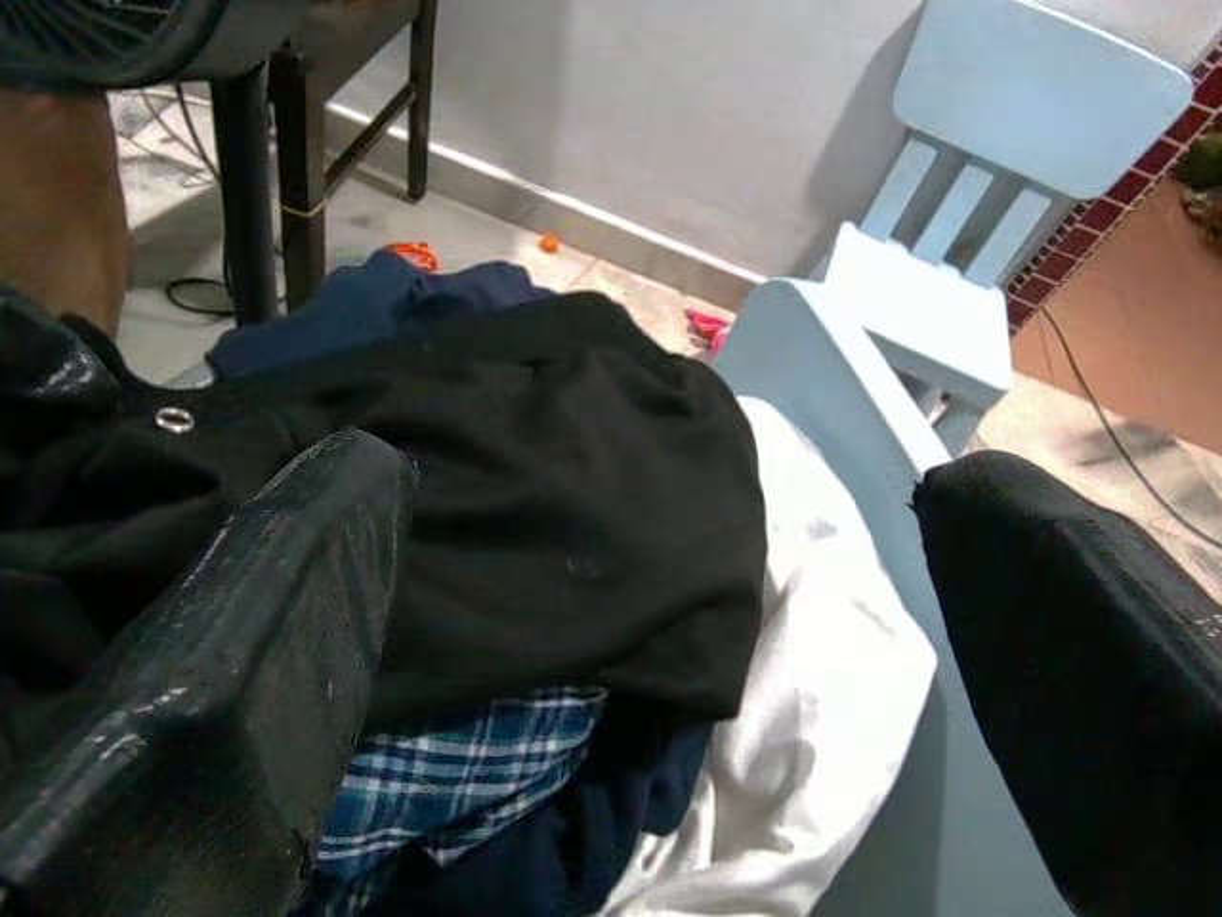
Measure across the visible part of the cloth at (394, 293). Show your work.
Physical size: about 14.6 cm
Opposite edges: (225, 335), (510, 265)
Apparent size = sqrt((510 - 225)^2 + (335 - 265)^2) = 293 px
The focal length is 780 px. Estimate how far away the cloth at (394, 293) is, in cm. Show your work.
Distance = focal length * physical size / apparent size = 780 * 14.6 / 293 = 38.9 cm
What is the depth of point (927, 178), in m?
1.173
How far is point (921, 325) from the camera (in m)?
1.100
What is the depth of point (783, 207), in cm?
130.7
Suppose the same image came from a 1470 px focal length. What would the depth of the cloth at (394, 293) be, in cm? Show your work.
Distance = focal length * physical size / apparent size = 1470 * 14.6 / 293 = 73.2 cm
